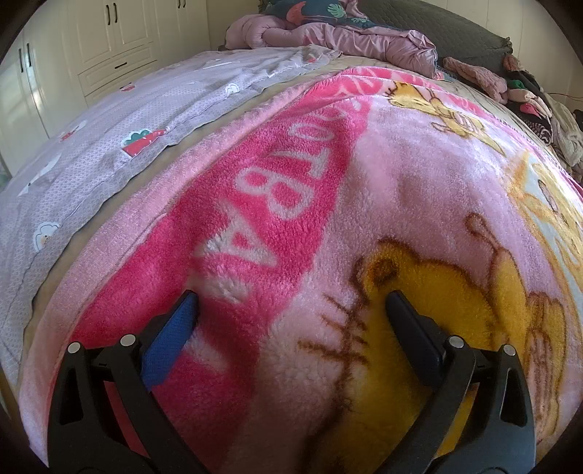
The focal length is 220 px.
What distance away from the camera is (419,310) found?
0.285 feet

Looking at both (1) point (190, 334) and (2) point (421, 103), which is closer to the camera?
(1) point (190, 334)

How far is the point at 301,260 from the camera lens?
0.346 ft

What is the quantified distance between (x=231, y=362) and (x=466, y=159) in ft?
0.83

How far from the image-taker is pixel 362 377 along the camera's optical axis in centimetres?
6.2

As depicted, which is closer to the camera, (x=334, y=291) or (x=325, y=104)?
(x=334, y=291)

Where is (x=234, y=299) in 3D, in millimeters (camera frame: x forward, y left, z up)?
(84, 22, -27)

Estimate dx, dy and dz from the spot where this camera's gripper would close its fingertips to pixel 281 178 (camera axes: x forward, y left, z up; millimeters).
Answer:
(9, 6, 69)

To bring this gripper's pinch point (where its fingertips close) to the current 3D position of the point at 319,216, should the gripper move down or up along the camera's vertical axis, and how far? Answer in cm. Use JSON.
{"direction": "up", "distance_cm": 4.4}

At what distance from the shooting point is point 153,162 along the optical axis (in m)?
0.18

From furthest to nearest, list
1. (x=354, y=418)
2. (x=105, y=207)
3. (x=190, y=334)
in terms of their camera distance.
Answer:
(x=105, y=207)
(x=190, y=334)
(x=354, y=418)

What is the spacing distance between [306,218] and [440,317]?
0.284 feet

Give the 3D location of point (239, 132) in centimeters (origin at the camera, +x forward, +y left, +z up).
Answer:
(18.4, 4.6, 9.0)

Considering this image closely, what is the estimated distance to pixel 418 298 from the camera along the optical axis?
91 millimetres

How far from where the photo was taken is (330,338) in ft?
0.24

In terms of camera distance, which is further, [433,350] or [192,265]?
[192,265]

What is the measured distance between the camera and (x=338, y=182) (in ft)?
0.45

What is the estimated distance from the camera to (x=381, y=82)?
294mm

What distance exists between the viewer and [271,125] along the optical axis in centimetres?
18.8

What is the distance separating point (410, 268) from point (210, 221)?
0.354 feet

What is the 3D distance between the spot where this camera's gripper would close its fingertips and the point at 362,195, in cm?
7.2

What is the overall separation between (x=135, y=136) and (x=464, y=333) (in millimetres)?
330

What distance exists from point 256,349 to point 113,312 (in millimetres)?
77

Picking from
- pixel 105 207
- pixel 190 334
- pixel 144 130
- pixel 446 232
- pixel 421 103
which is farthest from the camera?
pixel 421 103

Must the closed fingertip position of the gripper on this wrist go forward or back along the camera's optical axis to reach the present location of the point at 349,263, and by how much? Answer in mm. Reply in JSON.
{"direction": "back", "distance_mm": 24}

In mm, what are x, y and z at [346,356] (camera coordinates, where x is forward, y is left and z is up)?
(67, -19, -43)

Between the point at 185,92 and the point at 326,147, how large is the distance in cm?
29.0
